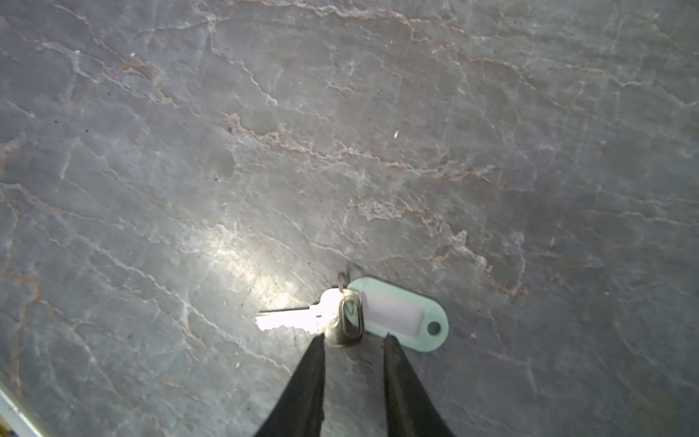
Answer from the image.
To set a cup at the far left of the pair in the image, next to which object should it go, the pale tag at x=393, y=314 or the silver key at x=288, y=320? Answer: the silver key
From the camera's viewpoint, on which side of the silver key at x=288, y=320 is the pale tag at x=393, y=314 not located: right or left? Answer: left
